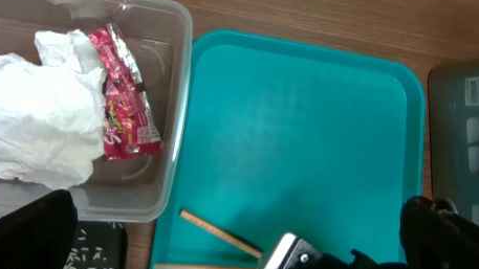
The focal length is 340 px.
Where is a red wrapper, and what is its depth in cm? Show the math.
Pixel: (130, 131)
Opposite edges: (115, 26), (134, 156)
Span in the image = √((134 - 115)² + (156 - 26)²) = 131 px
Actual span ≈ 13.3 cm
Distance from the camera = focal length × actual span / span in the image = 340 × 13.3 / 131 = 34.5 cm
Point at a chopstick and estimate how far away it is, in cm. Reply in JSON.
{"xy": [187, 215], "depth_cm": 36.2}
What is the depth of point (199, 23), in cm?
40.0
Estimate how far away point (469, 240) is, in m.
0.069
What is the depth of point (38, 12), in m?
0.338
